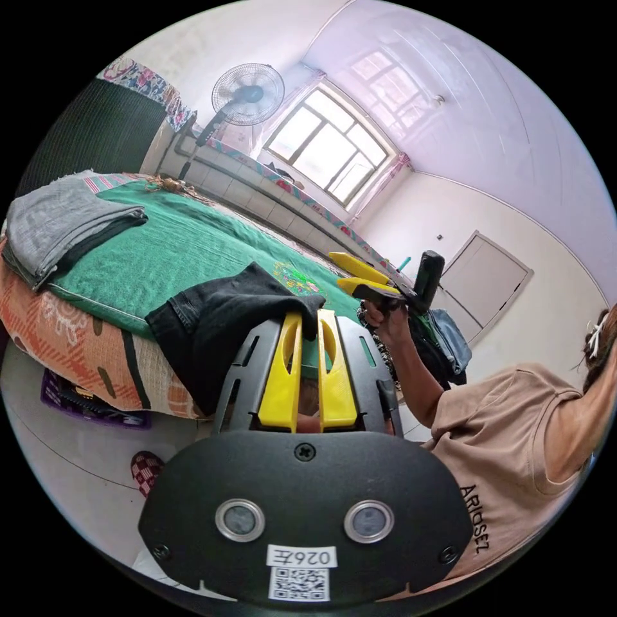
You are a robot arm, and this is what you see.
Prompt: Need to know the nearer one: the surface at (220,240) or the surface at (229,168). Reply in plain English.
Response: Of the surface at (220,240) and the surface at (229,168), nearest the camera position is the surface at (220,240).

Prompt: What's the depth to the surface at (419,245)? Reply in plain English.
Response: Along the camera's viewing axis, the surface at (419,245) is 2.77 m out.

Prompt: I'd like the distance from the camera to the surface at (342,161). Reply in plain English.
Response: The camera is separated from the surface at (342,161) by 3.07 m.

